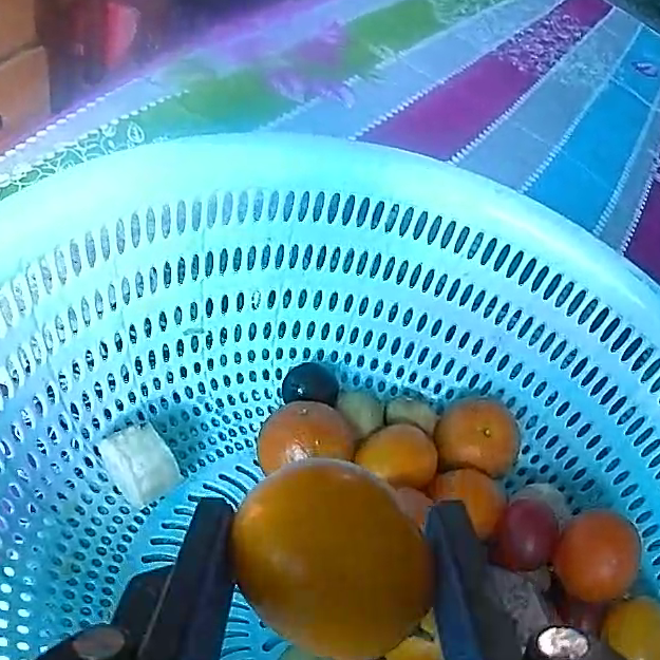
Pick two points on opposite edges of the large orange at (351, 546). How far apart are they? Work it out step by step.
True span ≈ 3.0 cm
Edge pixels: (259, 615), (402, 508)
Apparent span = √((402 - 259)² + (615 - 508)²) = 179 px
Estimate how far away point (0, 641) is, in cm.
19.0
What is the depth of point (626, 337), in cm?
27.2
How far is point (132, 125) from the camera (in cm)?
39.1
